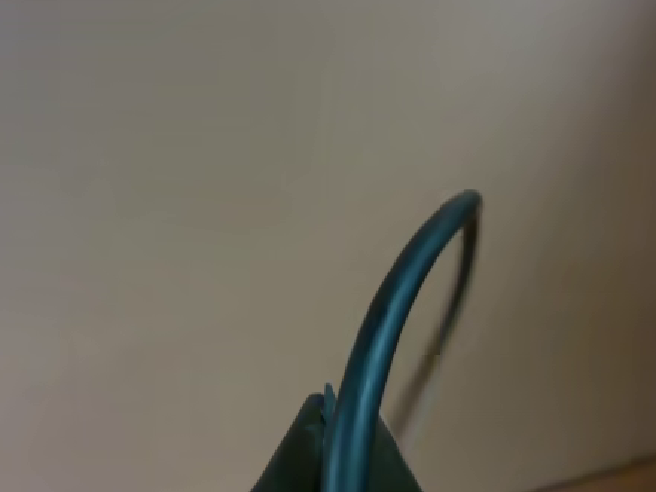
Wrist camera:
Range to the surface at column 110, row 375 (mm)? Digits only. 413
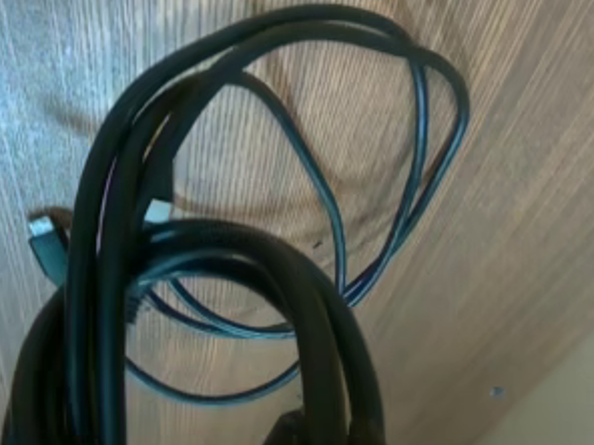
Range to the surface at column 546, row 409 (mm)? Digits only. 665
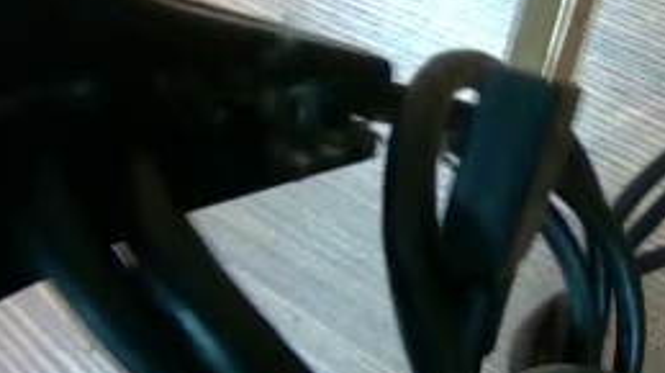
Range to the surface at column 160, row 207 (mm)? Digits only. 88
